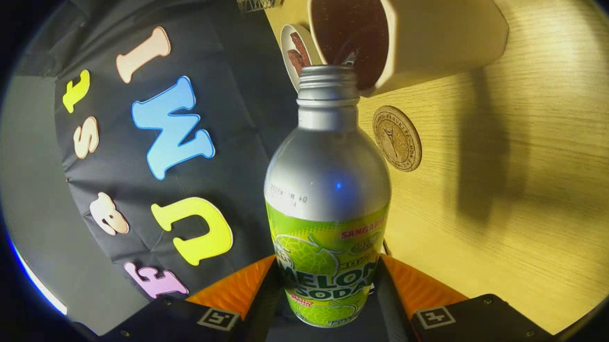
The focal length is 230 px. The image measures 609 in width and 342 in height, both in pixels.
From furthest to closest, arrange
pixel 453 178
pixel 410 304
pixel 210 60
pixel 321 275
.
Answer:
pixel 210 60, pixel 453 178, pixel 321 275, pixel 410 304

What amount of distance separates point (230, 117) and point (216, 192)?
28.9cm

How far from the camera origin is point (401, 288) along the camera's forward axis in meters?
0.093

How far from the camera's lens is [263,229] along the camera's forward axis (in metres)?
0.772

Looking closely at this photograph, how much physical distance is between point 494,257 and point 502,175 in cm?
11.5

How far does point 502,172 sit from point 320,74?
0.563 ft

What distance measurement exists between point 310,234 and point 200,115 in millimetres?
716

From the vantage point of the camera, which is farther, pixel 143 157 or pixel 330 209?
pixel 143 157

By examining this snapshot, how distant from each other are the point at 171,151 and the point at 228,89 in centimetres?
30.5

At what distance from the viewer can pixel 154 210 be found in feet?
2.337

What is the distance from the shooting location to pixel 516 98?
97 mm

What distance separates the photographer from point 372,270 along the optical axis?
115 mm

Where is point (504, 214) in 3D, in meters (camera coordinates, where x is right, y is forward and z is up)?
(0.179, 0.143, -0.047)

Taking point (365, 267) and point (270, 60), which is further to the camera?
point (270, 60)

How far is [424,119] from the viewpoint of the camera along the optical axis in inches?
8.10

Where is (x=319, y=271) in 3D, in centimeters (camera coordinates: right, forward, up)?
(0.6, 10.1, -5.6)

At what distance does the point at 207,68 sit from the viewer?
0.640 m

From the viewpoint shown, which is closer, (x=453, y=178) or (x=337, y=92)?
(x=337, y=92)

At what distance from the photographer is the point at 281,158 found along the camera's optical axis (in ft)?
0.315

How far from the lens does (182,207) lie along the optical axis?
0.722m

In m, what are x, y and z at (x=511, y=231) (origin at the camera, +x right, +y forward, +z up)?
(0.187, 0.138, -0.066)

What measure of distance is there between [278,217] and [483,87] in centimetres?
17.6

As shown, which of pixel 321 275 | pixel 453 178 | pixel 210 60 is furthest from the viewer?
pixel 210 60
